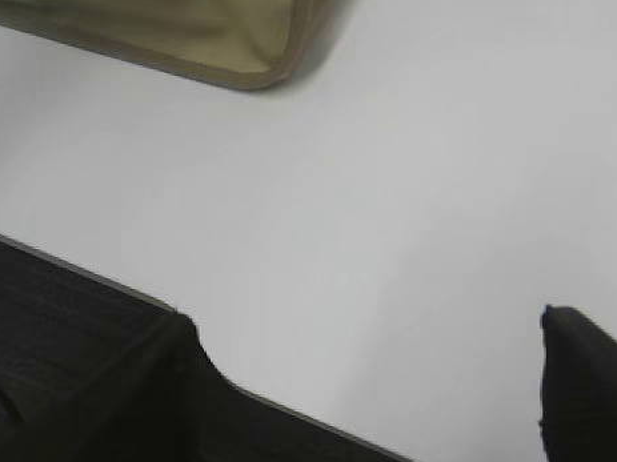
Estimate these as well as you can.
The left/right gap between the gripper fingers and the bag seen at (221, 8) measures 0.077 metres to the left.
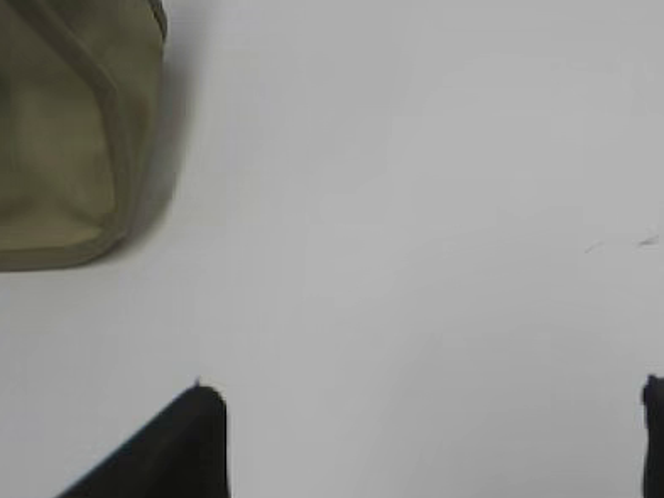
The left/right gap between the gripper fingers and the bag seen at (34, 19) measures 0.142 metres to the left.
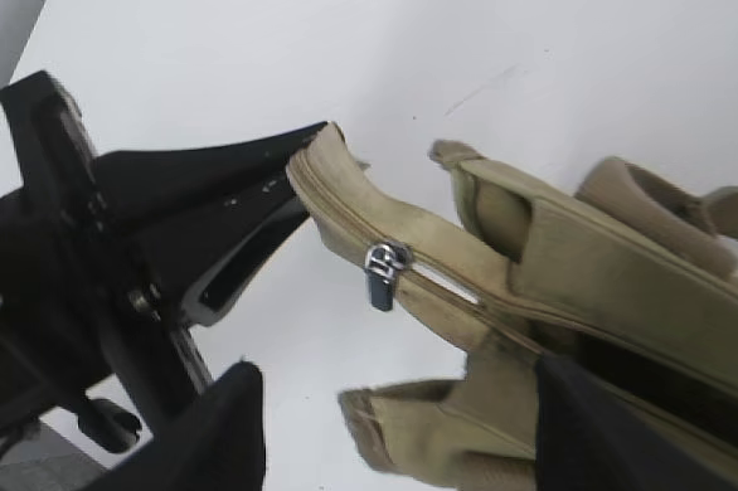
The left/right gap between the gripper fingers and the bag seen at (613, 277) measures 0.052 metres to the right.
